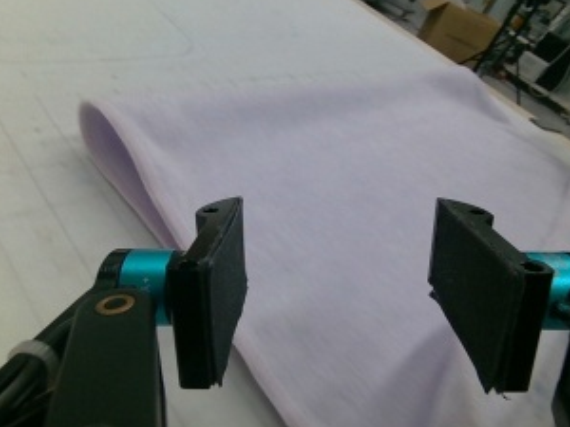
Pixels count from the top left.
Of the two, the point at (261, 270) and the point at (534, 185), which one is farther back?
[1] the point at (261, 270) [2] the point at (534, 185)
Answer: [2] the point at (534, 185)
How far back from the lens is the point at (156, 297)?
[1] 7.5 centimetres [2] 16.1 centimetres [3] 11.0 centimetres
Answer: [1] 7.5 centimetres
Is the point at (166, 95) in excess of 40 centimetres from the lens?
[1] No [2] Yes
Answer: [1] No
Figure out whether the point at (63, 266) or the point at (297, 23) is nearer the camera.
[1] the point at (63, 266) [2] the point at (297, 23)
Answer: [1] the point at (63, 266)
From where this photo was taken, how far away is the point at (27, 128)?
[1] 9.0 centimetres [2] 38.2 centimetres [3] 18.6 centimetres
Answer: [3] 18.6 centimetres
What is the direct line distance between the point at (27, 128) and the point at (297, 23)?
[1] 10.6 centimetres [2] 50.0 centimetres [3] 17.7 centimetres [4] 29.8 centimetres
Answer: [4] 29.8 centimetres
